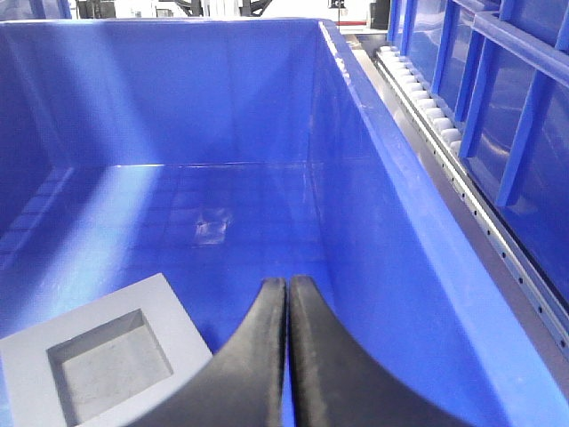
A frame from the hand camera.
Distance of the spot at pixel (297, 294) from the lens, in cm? The spot at pixel (297, 294) sits 10.4 centimetres from the camera.
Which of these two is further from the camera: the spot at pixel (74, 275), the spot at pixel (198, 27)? Depth comparison of the spot at pixel (74, 275) and the spot at pixel (198, 27): the farther is the spot at pixel (198, 27).
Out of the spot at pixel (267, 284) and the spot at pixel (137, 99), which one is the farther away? Between the spot at pixel (137, 99) and the spot at pixel (267, 284), the one that lies farther from the camera is the spot at pixel (137, 99).
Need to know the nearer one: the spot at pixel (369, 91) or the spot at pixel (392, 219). The spot at pixel (369, 91) and the spot at pixel (392, 219) differ in depth, and the closer of them is the spot at pixel (392, 219).
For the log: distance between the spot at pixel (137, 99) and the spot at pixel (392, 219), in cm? Measured point to point, the spot at pixel (137, 99) and the spot at pixel (392, 219) are 38.3 centimetres apart.
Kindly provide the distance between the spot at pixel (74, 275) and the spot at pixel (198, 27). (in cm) In the real scene, the spot at pixel (74, 275) and the spot at pixel (198, 27) are separated by 27.5 centimetres, point to point.
